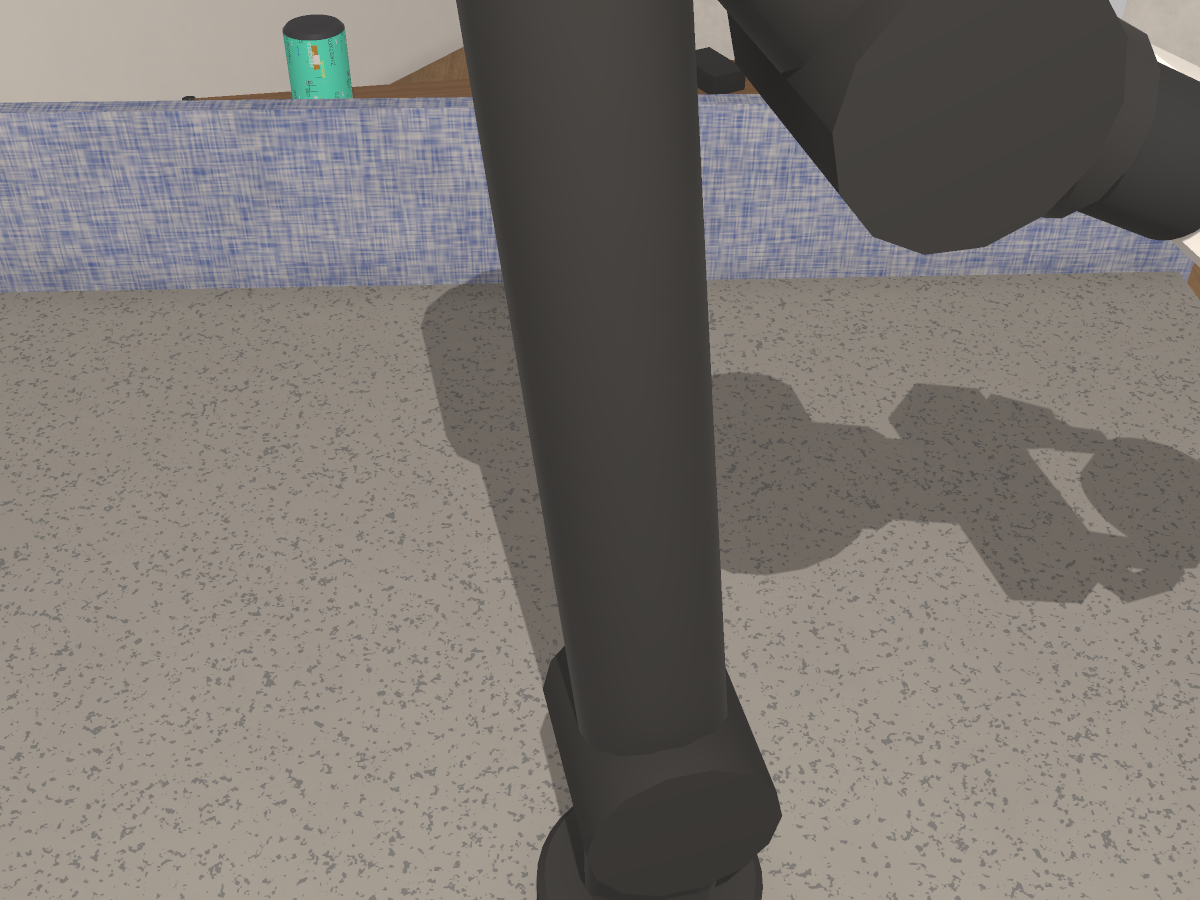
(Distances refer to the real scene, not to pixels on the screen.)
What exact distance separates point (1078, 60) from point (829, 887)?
0.476 meters

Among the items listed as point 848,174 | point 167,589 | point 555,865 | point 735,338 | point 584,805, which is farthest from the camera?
point 735,338

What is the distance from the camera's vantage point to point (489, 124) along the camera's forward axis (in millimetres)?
374

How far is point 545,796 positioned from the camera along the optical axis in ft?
2.402

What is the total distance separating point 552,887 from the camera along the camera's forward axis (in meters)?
0.648

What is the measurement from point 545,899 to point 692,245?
1.245 feet

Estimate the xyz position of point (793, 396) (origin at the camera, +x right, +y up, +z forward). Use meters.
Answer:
(0.154, 0.042, 1.029)

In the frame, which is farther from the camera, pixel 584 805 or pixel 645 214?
pixel 584 805

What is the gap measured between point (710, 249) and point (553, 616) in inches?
17.16

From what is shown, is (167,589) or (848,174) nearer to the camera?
(848,174)

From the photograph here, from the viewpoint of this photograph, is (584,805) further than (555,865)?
No

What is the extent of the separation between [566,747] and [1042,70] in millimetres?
357

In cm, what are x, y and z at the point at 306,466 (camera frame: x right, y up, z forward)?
(-21.6, -1.2, 95.6)

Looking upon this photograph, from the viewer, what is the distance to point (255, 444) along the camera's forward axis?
97.5 centimetres

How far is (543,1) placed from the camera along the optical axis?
336 mm

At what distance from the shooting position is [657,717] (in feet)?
1.729

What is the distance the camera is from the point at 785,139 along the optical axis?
1.082 meters

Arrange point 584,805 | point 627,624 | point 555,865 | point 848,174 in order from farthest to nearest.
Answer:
point 555,865
point 584,805
point 627,624
point 848,174

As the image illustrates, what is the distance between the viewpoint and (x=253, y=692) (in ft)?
2.588

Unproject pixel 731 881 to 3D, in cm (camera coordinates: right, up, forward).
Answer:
(6.6, -21.7, 65.2)

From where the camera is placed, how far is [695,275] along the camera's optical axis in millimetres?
410

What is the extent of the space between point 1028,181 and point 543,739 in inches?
19.12

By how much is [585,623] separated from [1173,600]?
52.5 centimetres
